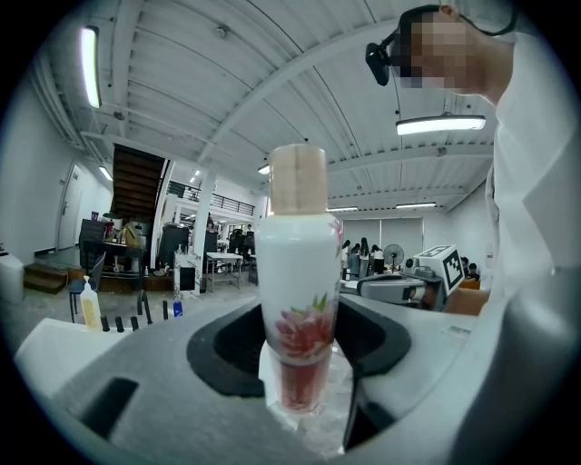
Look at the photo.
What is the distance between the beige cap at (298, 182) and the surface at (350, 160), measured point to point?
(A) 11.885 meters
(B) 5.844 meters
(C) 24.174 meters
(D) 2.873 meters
(D)
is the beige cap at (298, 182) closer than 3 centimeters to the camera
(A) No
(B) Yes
(A)
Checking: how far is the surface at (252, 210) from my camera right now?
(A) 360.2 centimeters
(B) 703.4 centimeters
(B)
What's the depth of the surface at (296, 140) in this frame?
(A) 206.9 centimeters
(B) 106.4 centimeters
(A)
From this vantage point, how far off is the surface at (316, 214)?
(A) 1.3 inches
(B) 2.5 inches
(B)
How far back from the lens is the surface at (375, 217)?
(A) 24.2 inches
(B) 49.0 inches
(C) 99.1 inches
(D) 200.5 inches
(D)
